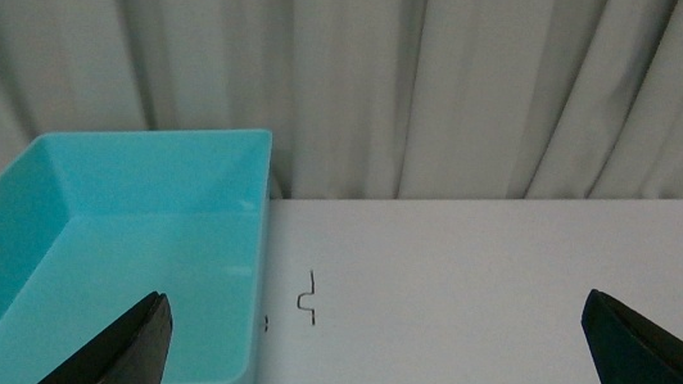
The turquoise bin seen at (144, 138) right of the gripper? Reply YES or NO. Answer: NO
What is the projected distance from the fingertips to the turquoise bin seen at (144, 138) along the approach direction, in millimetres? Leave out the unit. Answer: 379
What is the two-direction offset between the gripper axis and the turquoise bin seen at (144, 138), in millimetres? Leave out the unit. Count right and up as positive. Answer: (-182, -138)
